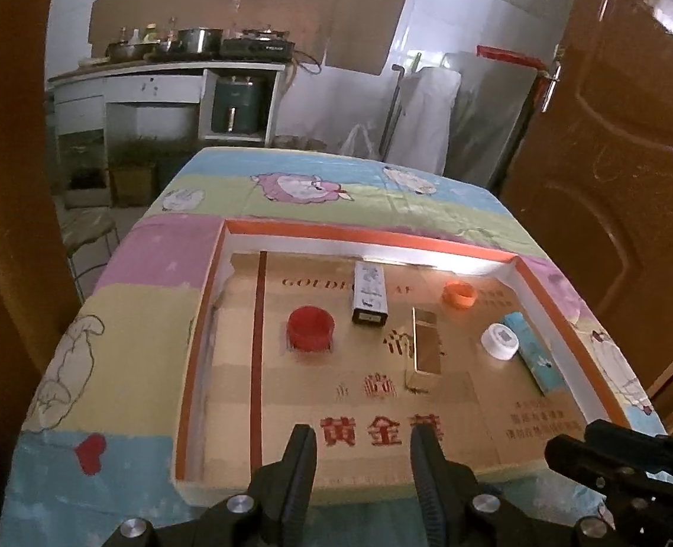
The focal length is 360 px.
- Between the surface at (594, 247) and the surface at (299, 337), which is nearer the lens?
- the surface at (299, 337)
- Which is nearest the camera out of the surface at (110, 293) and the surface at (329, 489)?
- the surface at (329, 489)
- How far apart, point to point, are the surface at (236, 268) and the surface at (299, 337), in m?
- around 0.106m
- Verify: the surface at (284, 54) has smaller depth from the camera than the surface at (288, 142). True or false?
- true
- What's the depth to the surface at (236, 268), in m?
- around 0.298m
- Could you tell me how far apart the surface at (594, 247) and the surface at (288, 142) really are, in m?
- around 1.602m
